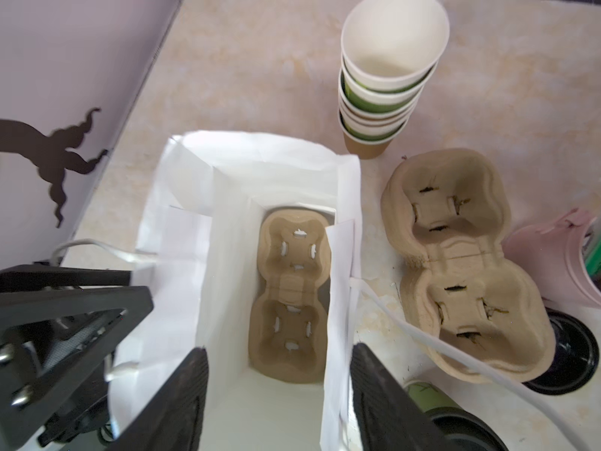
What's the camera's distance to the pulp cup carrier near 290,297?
The pulp cup carrier near 290,297 sits about 15.4 inches away.
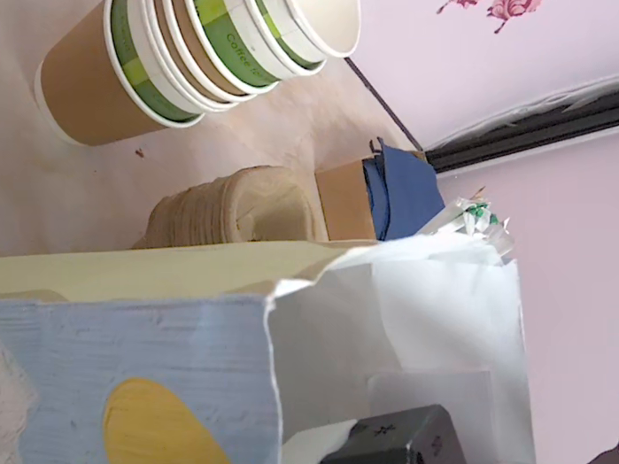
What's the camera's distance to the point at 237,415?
The point at 237,415 sits about 3.4 inches away.
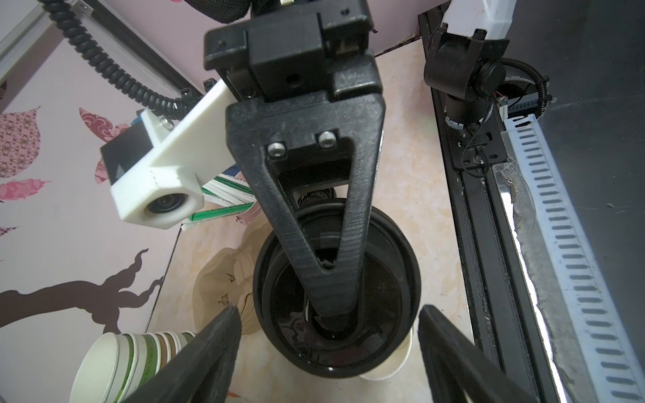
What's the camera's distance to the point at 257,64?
The point at 257,64 sits about 3.1 inches away.
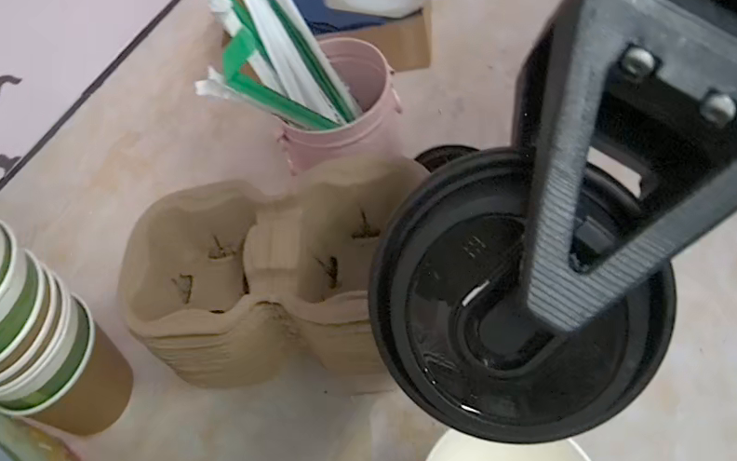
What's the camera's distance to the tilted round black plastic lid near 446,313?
The tilted round black plastic lid near 446,313 sits about 7.5 inches away.
